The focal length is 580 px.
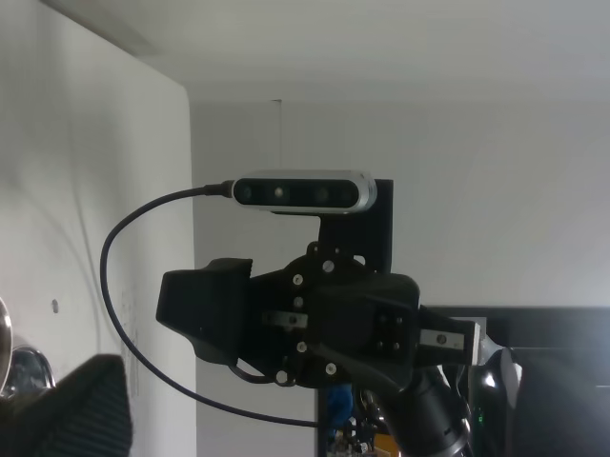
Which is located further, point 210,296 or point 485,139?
point 485,139

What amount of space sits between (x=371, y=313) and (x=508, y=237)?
129.1 cm

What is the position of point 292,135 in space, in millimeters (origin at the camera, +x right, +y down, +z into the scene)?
(-42, -235, 1400)

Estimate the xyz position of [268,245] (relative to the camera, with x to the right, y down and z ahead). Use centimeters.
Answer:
(-10.4, 3.2, 145.9)

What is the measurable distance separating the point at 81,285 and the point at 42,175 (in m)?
0.10

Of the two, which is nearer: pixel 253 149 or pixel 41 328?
pixel 41 328

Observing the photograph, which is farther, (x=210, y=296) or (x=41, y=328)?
(x=41, y=328)

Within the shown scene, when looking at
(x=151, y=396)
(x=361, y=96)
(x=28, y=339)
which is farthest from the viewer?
(x=361, y=96)

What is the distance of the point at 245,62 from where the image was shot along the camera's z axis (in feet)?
3.02

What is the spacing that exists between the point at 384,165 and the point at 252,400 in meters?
0.68

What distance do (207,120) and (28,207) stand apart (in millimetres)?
1046

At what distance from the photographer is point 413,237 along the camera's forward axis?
1.44 m

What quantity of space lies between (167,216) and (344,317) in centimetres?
52.6

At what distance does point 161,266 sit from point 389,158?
83.0 centimetres

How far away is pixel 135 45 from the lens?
0.77 meters

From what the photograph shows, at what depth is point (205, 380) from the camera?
1.47m

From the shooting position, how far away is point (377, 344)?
23.4 centimetres

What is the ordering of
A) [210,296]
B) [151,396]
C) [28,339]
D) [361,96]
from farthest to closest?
[361,96], [151,396], [28,339], [210,296]

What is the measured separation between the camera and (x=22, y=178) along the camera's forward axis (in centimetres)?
38.6

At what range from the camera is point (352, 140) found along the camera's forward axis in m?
1.40

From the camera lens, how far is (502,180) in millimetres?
1407

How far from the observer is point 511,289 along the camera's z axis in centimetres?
145.9

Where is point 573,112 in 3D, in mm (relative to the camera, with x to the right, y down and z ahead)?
(619, -281, 1370)
